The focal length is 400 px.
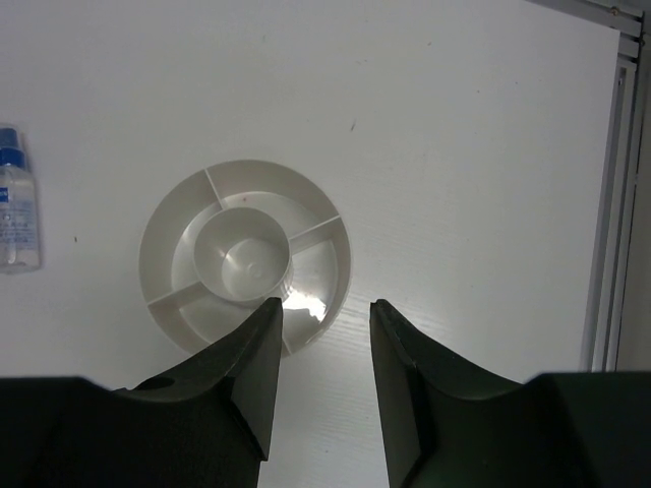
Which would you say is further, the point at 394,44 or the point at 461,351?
the point at 394,44

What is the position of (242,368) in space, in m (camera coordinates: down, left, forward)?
(0.025, 0.019, 0.083)

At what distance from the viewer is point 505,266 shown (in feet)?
1.289

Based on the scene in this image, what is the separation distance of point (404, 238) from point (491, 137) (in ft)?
0.483

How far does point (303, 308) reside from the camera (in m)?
0.350

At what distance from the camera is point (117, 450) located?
0.133 feet

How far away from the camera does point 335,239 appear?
30.1cm

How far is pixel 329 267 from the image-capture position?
357 millimetres

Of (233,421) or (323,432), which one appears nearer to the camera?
(233,421)

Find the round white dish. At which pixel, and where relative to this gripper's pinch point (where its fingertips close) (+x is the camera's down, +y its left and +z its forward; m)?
[168, 234], offset (-0.032, 0.119, 0.147)

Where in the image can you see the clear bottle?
(15, 198)

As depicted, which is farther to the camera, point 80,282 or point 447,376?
point 80,282

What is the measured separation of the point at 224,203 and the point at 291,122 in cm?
13.8

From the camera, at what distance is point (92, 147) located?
0.374 metres

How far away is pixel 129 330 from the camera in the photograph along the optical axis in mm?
348

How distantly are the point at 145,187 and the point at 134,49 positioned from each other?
0.147m

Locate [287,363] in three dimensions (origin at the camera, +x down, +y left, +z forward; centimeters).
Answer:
(10.2, 4.1, 35.6)

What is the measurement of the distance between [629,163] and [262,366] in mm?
506

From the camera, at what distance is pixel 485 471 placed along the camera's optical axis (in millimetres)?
50
